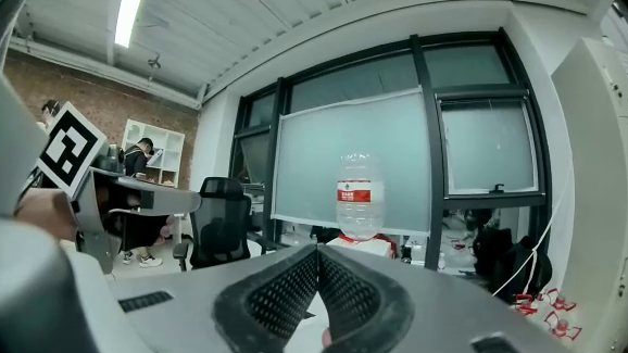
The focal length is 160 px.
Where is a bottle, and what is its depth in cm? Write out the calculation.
Position in the image: (361, 186)
Edges: (337, 197), (384, 197)
Size in pixels = 384 - 337 = 47 px
Real size ≈ 21.7 cm
Depth = focal length * real size / size in pixels = 160 * 21.7 / 47 = 73.9 cm
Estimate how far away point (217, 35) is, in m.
1.455
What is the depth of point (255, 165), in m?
2.082
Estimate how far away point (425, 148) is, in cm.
113.1
